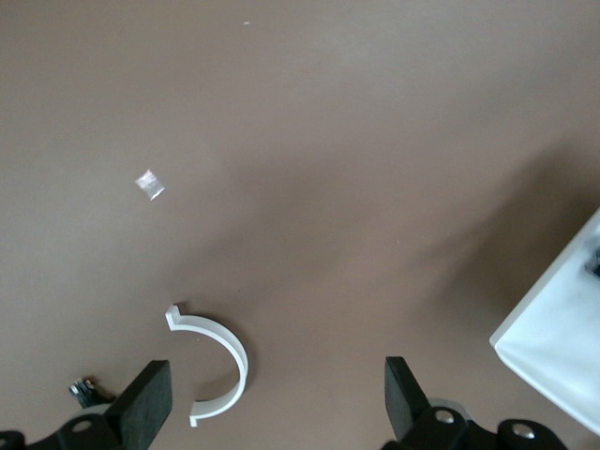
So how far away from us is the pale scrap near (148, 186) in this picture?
The camera is 441 millimetres from the pale scrap near (148, 186).
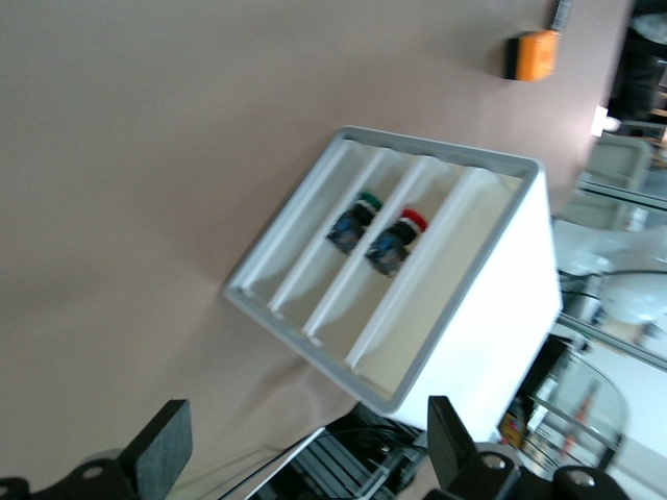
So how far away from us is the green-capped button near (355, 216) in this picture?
The camera is 497 millimetres from the green-capped button near (355, 216).
